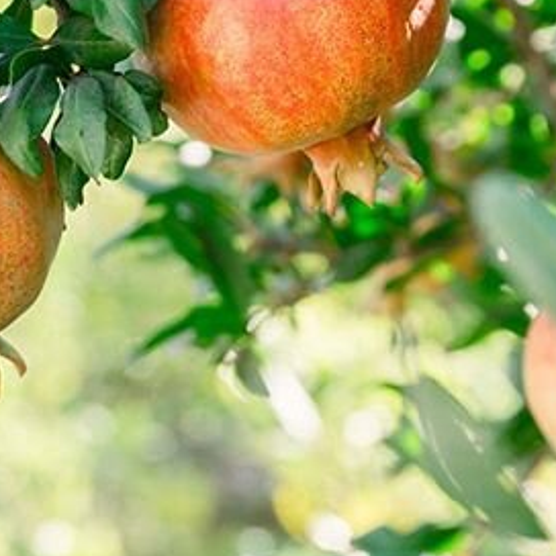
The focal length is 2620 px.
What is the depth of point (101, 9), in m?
0.747
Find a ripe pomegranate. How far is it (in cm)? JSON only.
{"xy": [301, 17], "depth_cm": 75.8}
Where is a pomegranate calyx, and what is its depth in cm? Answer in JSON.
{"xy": [352, 166], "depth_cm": 81.7}
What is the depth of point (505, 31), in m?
1.155
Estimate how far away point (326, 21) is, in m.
0.759
